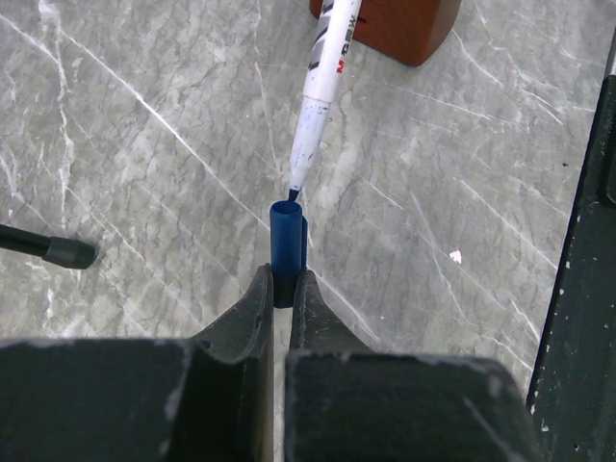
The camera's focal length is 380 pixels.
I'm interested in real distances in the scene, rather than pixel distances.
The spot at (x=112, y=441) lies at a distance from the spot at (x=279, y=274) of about 10.7 cm.
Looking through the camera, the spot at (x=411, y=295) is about 25.6 cm away.
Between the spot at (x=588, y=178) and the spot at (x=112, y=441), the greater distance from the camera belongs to the spot at (x=588, y=178).
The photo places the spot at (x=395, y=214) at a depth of 26.9 cm.
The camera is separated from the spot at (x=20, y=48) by 28.1 cm.
